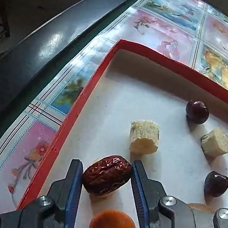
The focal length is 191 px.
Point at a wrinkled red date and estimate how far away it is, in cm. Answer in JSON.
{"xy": [107, 175], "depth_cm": 10.8}
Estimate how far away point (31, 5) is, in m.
1.435
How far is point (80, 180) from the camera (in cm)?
10.9
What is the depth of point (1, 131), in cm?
16.8
